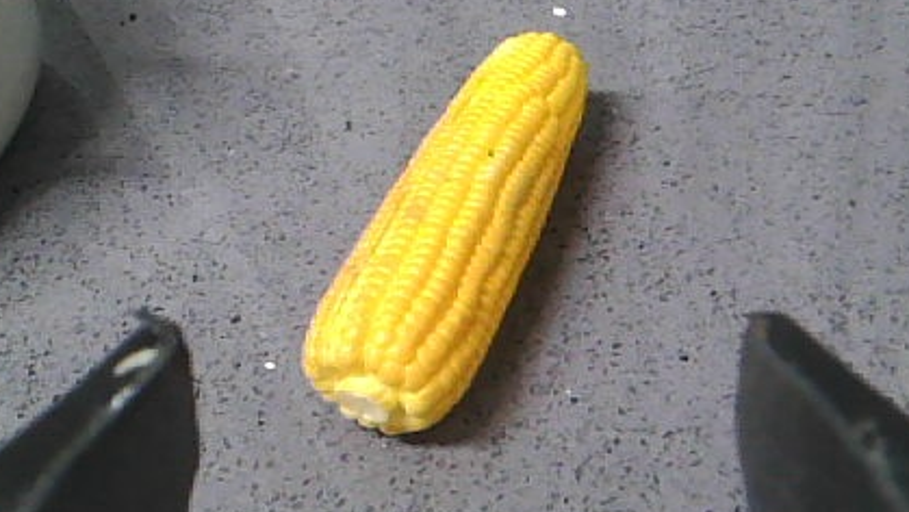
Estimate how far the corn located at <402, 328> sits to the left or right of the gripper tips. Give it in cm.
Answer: 1.5 centimetres to the left.
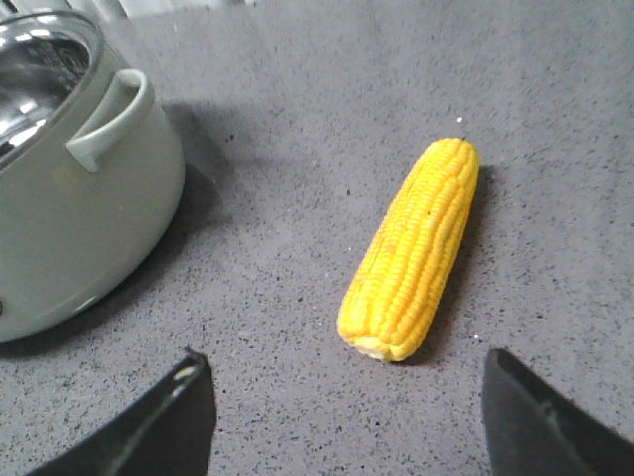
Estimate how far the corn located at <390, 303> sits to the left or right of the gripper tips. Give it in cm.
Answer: 2.5 centimetres to the right.
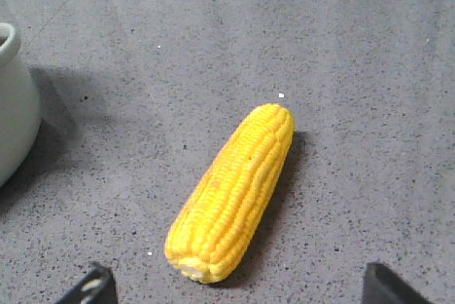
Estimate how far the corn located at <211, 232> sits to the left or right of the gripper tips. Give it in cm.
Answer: 1.5 centimetres to the left.
